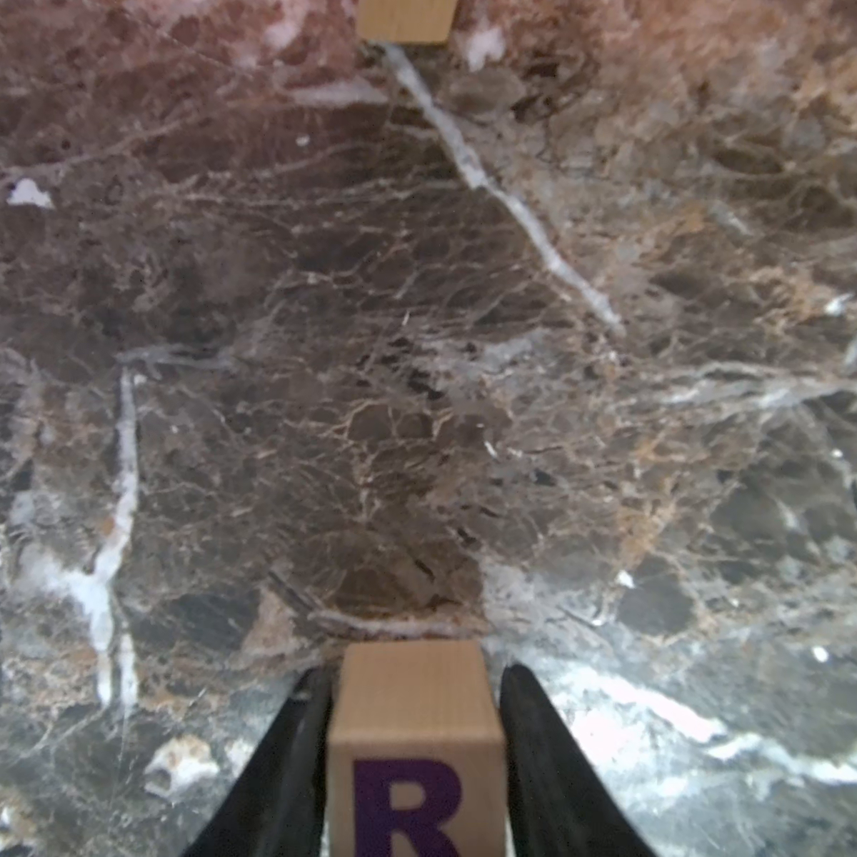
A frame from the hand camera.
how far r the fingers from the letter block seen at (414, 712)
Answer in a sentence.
From the fingertips, the distance to the letter block seen at (414, 712) comes to 0.6 inches.
